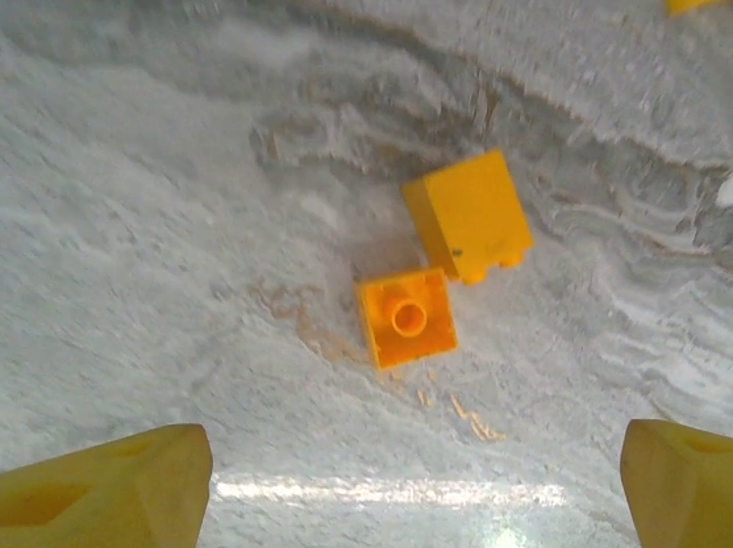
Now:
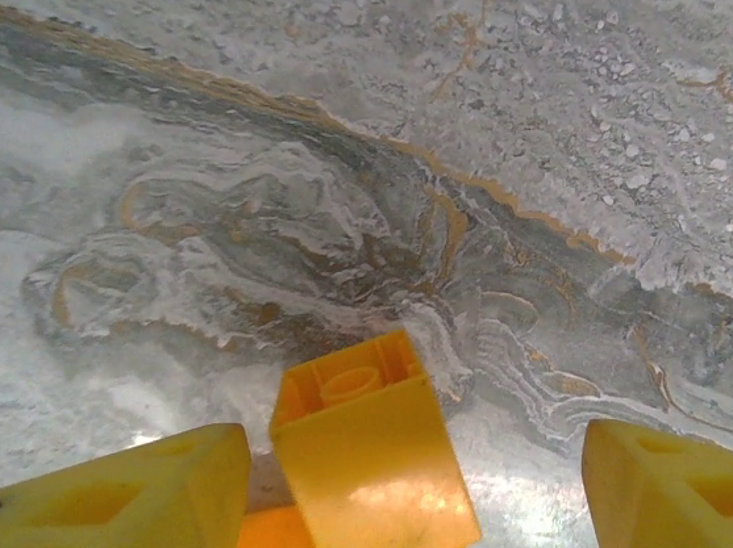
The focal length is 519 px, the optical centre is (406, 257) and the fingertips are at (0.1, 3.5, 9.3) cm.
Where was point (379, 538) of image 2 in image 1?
[482, 241]
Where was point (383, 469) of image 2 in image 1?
[483, 202]
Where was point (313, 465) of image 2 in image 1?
[447, 200]
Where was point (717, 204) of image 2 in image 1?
[633, 90]
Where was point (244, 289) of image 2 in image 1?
[376, 137]
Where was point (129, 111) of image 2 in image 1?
[311, 33]
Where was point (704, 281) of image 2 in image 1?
[631, 136]
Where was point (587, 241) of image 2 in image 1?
[564, 111]
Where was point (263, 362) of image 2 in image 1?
[388, 182]
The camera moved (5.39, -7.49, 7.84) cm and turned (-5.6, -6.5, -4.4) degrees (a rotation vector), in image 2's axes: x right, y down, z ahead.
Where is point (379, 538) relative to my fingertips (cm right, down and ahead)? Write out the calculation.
Match in image 1: (482, 241)
Lens distortion: small
Corrected for the turn = (482, 241) rotated by (5.6, 6.5, 4.4) degrees = (547, 197)
Disparity in y = 197 - 538 = -341 px
Pixels from centre = 197 - 257 = -60 px
Depth = (focal length * move down - pixels from centre * move ahead) / disparity = (519 * (-7.49) - (-60) * 7.84) / (-341) = (-3887.31 - (-470.4)) / (-341) = -3416.91 / (-341) = 10.0 cm
Right of the camera = (x - centre x) * depth / focal length = (379 - 406) * 10.0 / 519 = -0.5 cm
Down from the camera = (y - centre y) * depth / focal length = (538 - 257) * 10.0 / 519 = 5.4 cm
From the fingertips = (right, down, depth) - fingertips = (-0.5, 5.4, 10.0) - (0.1, 3.5, 9.3) = (-0.6, 1.9, 0.7) cm
Between the fingers? no
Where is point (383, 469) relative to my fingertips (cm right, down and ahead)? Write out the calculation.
Match in image 1: (483, 202)
Lens distortion: small
Corrected for the turn = (483, 202) rotated by (5.6, 6.5, 4.4) degrees = (552, 157)
Disparity in y = 157 - 469 = -312 px
Pixels from centre = 157 - 257 = -100 px
Depth = (focal length * move down - pixels from centre * move ahead) / disparity = (519 * (-7.49) - (-100) * 7.84) / (-312) = (-3887.31 - (-784)) / (-312) = -3103.31 / (-312) = 9.9 cm
Right of the camera = (x - centre x) * depth / focal length = (383 - 406) * 9.9 / 519 = -0.4 cm
Down from the camera = (y - centre y) * depth / focal length = (469 - 257) * 9.9 / 519 = 4.0 cm
From the fingertips = (right, down, depth) - fingertips = (-0.4, 4.0, 9.9) - (0.1, 3.5, 9.3) = (-0.5, 0.5, 0.6) cm
Between the fingers? yes
